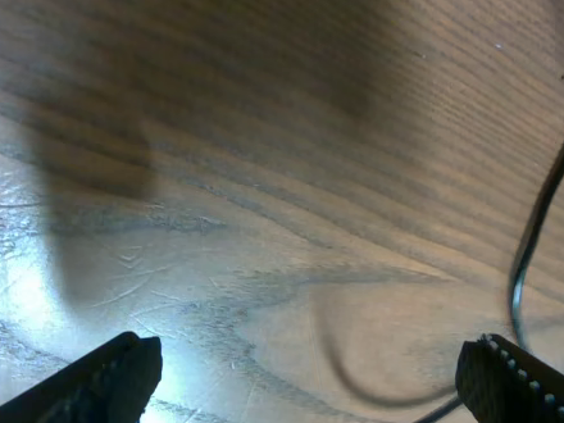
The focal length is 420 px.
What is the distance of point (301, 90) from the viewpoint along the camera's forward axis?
140 mm

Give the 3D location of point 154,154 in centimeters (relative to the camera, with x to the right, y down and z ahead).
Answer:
(-3.9, -1.8, 13.1)

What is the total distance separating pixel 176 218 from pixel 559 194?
0.581 feet

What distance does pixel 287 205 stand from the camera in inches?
5.87

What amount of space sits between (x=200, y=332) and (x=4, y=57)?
101 mm

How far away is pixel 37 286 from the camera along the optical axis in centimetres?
13.0

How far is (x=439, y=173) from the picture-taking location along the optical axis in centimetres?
16.6

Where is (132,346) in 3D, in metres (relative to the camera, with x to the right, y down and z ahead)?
(-0.032, 0.029, 0.092)

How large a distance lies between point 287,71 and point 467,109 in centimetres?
7.8

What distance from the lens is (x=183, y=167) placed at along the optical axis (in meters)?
0.14

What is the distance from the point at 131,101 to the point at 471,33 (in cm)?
12.6

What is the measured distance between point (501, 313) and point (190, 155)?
0.17 metres

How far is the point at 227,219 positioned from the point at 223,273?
0.02m

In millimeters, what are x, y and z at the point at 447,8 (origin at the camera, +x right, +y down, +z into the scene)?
(62, -76, 150)

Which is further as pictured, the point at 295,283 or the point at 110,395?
the point at 295,283

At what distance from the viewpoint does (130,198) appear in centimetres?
13.2

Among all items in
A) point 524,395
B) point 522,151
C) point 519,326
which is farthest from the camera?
point 519,326

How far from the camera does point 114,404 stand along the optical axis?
0.08 meters

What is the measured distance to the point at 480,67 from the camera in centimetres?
16.0

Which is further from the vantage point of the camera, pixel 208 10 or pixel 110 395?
pixel 208 10

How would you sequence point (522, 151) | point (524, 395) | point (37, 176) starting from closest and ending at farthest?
point (524, 395), point (37, 176), point (522, 151)

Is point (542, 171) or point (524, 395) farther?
point (542, 171)

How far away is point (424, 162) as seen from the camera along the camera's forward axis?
0.16m
